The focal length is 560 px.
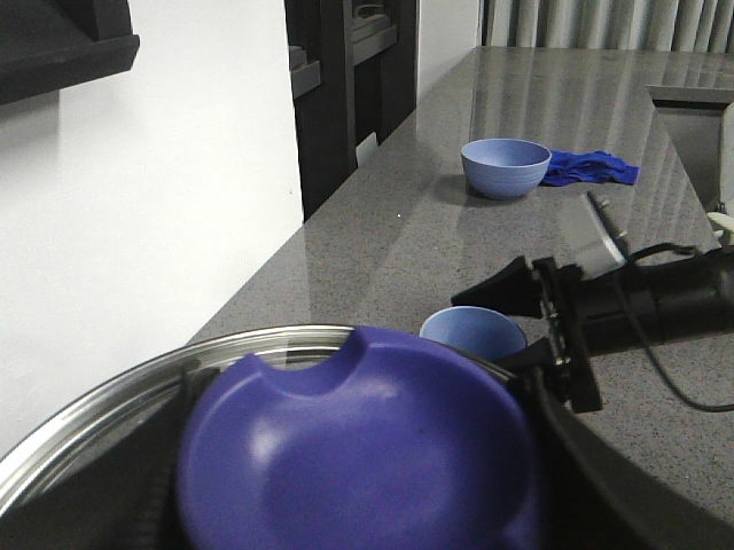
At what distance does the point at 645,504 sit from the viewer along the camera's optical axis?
2.65 inches

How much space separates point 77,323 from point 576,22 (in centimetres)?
238.1

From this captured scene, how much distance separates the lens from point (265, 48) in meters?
0.685

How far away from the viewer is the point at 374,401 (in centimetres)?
9.6

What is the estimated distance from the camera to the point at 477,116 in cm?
141.6

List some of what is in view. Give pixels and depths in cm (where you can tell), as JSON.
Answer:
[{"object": "counter", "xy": [390, 241], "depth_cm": 81.6}, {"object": "lid", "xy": [159, 385], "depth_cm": 18.4}, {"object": "blue cup", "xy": [474, 332], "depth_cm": 48.9}, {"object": "purple knob", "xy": [354, 447], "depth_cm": 9.1}, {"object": "blue bowl", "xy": [505, 166]}]

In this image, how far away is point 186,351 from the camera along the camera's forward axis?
0.196m

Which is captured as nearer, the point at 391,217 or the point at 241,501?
the point at 241,501

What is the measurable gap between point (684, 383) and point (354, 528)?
22.46 inches

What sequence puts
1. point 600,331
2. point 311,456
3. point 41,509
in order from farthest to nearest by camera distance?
point 600,331 > point 311,456 > point 41,509

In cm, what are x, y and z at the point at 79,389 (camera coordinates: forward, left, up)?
(46.5, 23.4, -11.2)

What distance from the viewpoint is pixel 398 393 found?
3.84 inches

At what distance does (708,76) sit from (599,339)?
1.820 metres

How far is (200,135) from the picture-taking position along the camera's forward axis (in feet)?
1.895

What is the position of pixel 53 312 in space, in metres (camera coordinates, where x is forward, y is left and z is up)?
(0.428, 0.236, -0.045)

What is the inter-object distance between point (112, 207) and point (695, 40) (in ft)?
7.693

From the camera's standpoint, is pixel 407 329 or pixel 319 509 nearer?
pixel 319 509

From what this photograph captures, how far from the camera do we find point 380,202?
939 millimetres
